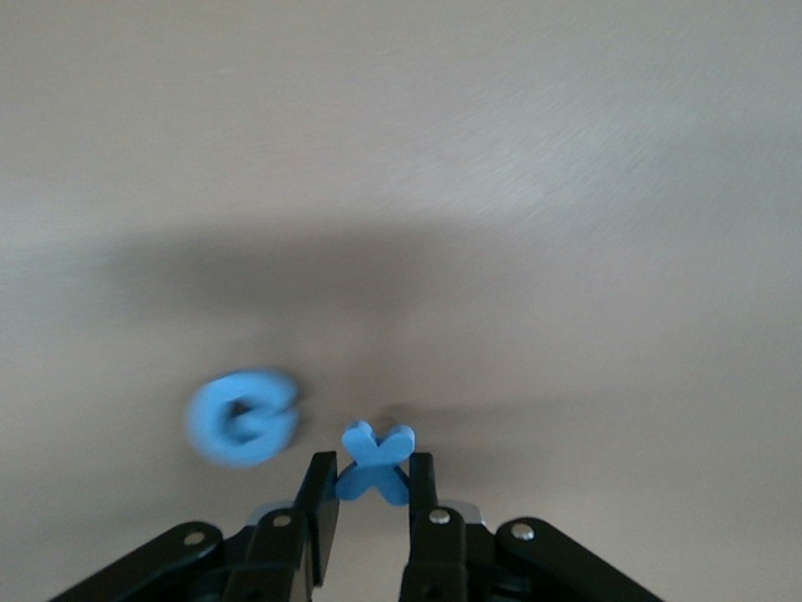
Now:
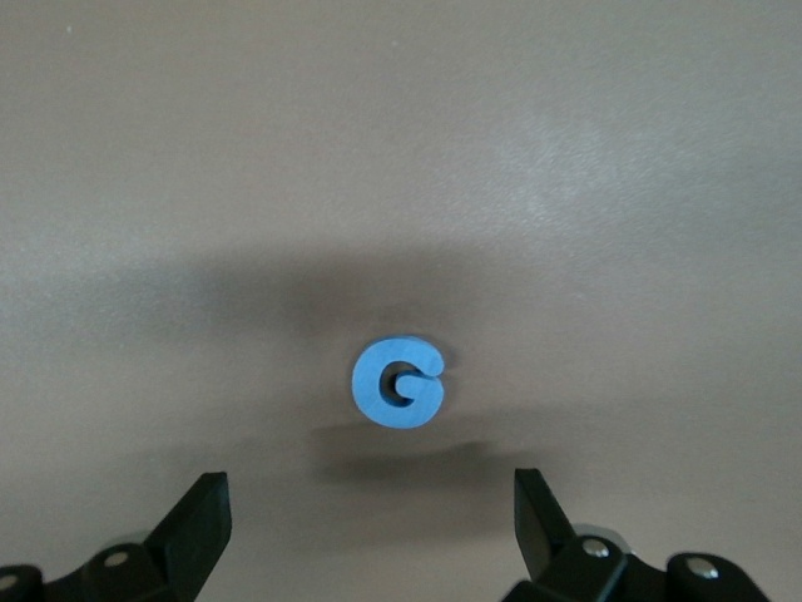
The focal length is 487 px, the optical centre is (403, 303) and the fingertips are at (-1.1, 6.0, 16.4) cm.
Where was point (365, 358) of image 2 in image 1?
[210, 391]
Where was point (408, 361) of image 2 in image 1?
[256, 395]
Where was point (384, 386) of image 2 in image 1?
[225, 424]
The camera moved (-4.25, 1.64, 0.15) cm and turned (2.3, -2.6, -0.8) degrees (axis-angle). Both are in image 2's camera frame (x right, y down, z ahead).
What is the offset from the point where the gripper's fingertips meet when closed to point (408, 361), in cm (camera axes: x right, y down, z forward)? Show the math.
In image 1: (256, 395)
Lens distortion: small
Without the rotation = (256, 395) rotated by (-2.3, 2.6, 0.8) degrees = (277, 412)
Disparity in x = 277 − 408 = -131 px
Pixels from centre = 277 − 403 = -126 px
Depth = (focal length × move right − pixels from centre × move ahead) ÷ disparity = (487 × (-4.25) − (-126) × 0.15) ÷ (-131) = (-2069.75 − (-18.9)) ÷ (-131) = -2050.85 ÷ (-131) = 15.7 cm
Right of the camera = (x − centre x) × depth ÷ focal length = (408 − 403) × 15.7 ÷ 487 = 0.2 cm
Down from the camera = (y − centre y) × depth ÷ focal length = (361 − 303) × 15.7 ÷ 487 = 1.9 cm
Offset = (right, down, depth) − fingertips = (0.2, 1.9, 15.7) − (-1.1, 6.0, 16.4) = (1.3, -4.1, -0.7) cm
Would closing now pinch that exact spot? no
